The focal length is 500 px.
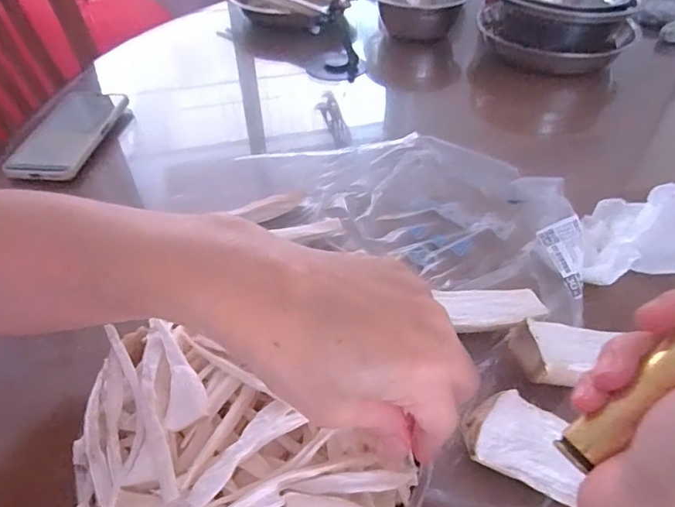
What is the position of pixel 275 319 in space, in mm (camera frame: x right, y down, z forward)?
(-22, 24, 177)

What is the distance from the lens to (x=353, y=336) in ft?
0.59

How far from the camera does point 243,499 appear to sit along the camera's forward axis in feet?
0.73

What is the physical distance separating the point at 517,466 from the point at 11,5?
2.910ft

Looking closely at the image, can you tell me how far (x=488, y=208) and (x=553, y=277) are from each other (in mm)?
96

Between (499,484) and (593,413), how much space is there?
110mm

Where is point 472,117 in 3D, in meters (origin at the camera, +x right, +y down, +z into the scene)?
(0.201, -0.198, 0.777)

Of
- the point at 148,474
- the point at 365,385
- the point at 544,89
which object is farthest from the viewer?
the point at 544,89

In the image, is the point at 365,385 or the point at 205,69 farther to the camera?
the point at 205,69

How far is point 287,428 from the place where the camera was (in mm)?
247

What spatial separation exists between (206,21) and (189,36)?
0.04 m

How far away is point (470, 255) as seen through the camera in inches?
17.14

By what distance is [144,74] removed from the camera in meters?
0.82

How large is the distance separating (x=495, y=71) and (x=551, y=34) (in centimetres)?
9.3

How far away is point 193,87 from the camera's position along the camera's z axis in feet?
2.82

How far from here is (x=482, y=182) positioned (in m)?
0.47

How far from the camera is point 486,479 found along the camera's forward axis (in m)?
0.29

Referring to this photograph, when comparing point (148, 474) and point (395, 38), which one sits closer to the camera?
point (148, 474)

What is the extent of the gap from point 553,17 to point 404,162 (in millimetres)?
317

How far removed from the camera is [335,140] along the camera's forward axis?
0.85 metres

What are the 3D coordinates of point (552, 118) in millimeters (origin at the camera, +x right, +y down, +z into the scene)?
(296, -181, 719)

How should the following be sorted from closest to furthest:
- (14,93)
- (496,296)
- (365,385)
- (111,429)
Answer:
(365,385) < (111,429) < (496,296) < (14,93)

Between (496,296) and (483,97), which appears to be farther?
(483,97)
